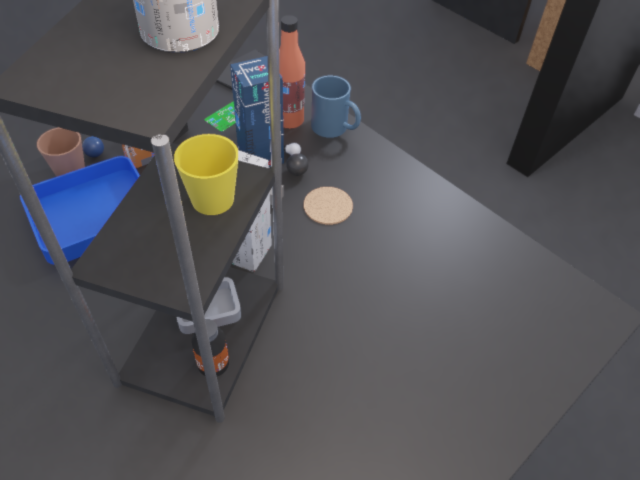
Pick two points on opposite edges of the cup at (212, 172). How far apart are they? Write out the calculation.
Physical size ≈ 9.5 cm
Opposite edges: (197, 136), (228, 208)
Size in pixels = √((228 − 197)² + (208 − 136)²) = 78 px
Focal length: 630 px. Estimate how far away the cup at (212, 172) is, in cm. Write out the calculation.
Distance = focal length × physical size / size in pixels = 630 × 9.5 / 78 = 76.7 cm
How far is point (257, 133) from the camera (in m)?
1.152
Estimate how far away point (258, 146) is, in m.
1.177
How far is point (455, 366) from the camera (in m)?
0.971
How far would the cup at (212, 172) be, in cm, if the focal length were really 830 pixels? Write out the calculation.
Distance = focal length × physical size / size in pixels = 830 × 9.5 / 78 = 101.1 cm
